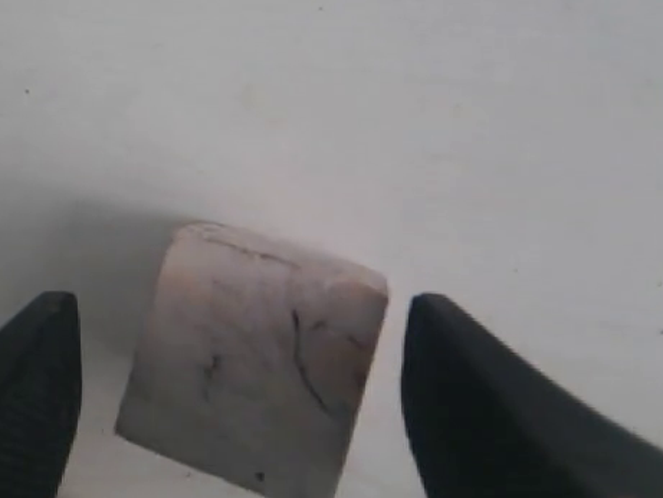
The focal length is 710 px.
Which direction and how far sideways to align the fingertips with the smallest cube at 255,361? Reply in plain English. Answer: Maybe 0.001m to the right.
